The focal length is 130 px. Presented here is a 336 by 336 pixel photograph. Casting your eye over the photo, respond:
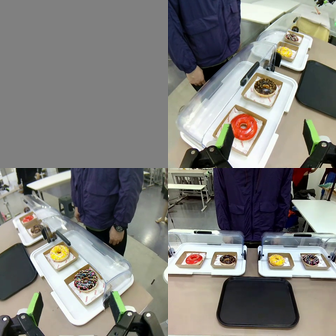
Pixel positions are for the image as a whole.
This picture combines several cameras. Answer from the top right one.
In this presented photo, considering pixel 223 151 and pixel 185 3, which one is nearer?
pixel 223 151

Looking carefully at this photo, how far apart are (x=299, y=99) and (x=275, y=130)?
189 millimetres

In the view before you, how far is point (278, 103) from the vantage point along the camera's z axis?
508mm

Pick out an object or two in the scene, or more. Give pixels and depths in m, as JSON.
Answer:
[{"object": "shallow brown cardboard dish", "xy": [256, 139], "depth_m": 0.402}, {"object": "black tray", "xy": [323, 87], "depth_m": 0.589}]

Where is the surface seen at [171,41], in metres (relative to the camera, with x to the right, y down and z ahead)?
(-0.305, -0.160, 0.407)

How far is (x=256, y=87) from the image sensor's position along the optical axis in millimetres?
530

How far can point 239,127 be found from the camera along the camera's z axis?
40.5 cm

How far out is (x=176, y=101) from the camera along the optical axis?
1.453 meters

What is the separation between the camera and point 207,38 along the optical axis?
536mm

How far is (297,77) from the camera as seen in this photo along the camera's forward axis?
62.1 cm

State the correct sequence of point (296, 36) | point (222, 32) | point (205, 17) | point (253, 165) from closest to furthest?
point (253, 165) < point (205, 17) < point (222, 32) < point (296, 36)

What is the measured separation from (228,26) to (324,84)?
0.565 meters

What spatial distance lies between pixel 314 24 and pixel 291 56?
869mm

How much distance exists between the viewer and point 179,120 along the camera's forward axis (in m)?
0.393

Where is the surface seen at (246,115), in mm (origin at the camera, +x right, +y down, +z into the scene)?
(-19, 108, 433)

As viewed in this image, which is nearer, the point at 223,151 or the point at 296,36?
the point at 223,151

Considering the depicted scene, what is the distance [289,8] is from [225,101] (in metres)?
1.641

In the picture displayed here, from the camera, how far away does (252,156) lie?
0.368m
